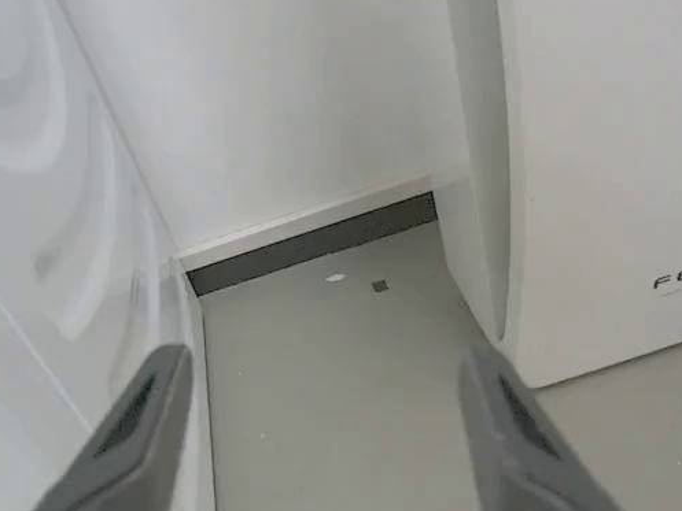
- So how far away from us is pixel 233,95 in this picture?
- The depth is 0.768 m.
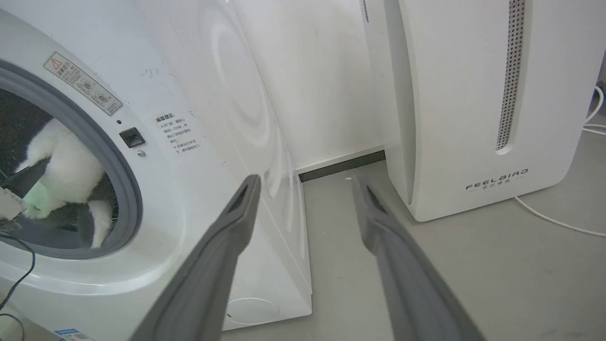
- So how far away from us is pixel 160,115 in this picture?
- The depth is 0.249 m.
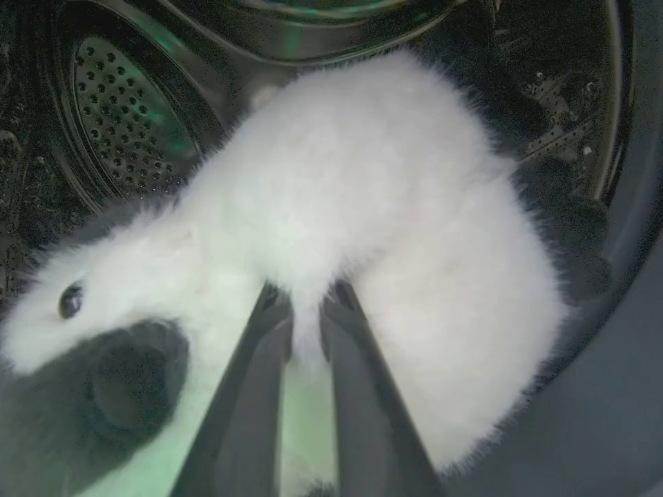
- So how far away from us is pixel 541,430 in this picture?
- The depth is 0.140 m.
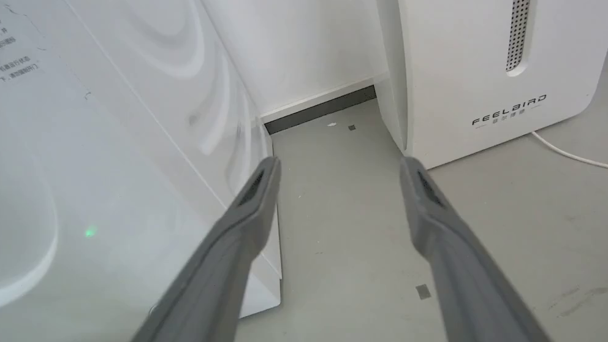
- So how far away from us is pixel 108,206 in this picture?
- The depth is 0.308 m.
